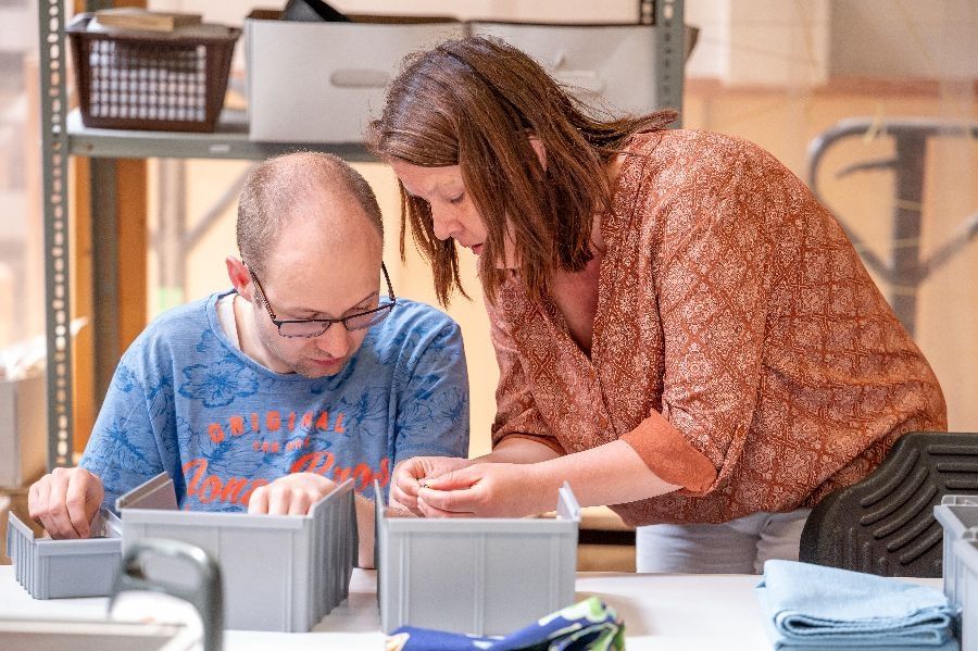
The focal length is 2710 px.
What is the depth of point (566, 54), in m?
3.630
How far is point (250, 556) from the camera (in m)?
2.696
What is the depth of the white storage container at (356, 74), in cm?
361.1
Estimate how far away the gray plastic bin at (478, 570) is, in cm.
268.1
